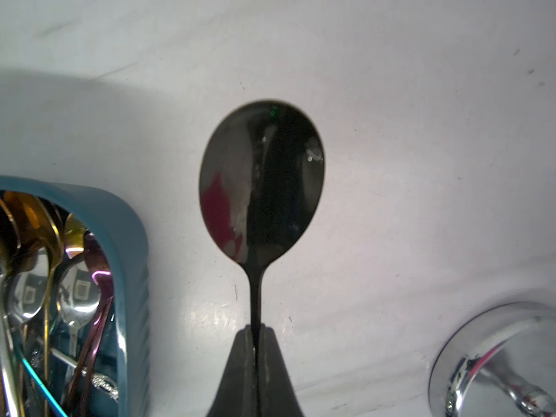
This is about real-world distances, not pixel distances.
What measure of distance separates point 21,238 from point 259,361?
0.19 metres

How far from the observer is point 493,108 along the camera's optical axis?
0.19 metres

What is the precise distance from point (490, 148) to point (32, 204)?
336mm

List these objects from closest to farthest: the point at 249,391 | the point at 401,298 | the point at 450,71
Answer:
the point at 249,391 < the point at 450,71 < the point at 401,298

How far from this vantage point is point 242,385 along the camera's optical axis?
0.207 feet

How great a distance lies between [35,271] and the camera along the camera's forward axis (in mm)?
151

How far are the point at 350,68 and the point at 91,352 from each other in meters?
0.28

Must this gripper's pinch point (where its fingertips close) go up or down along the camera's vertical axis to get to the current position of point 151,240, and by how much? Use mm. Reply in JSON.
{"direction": "up", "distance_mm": 27}

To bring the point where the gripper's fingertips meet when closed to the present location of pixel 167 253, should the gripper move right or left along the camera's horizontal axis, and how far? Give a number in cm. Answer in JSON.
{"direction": "left", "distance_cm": 7.8}

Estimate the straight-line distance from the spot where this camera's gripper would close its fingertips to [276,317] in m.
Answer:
0.11

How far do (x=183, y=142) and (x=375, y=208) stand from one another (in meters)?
0.15

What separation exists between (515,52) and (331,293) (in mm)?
215

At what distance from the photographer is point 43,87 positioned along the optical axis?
0.14 m

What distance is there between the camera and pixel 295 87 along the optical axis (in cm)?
16.7

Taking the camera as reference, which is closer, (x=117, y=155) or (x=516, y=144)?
(x=117, y=155)

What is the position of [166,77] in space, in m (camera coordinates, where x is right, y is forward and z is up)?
(-0.076, 0.152, 0.083)

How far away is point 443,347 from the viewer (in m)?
0.23

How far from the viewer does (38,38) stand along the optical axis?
0.449 ft

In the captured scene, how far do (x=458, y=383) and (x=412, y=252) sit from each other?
0.11 metres

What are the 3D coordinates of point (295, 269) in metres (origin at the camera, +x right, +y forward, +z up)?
(0.013, 0.193, -0.047)

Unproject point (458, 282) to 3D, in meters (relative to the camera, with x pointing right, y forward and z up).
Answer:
(0.154, 0.218, -0.059)

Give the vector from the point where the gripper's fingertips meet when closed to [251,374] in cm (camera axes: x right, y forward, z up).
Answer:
(0.1, -2.7, 0.5)

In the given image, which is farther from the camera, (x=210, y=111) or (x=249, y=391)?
(x=210, y=111)

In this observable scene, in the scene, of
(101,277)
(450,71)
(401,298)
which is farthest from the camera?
(401,298)

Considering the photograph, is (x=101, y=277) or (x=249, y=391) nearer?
(x=249, y=391)

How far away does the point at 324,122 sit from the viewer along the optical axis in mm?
175

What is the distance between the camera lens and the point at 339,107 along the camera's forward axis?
175 mm
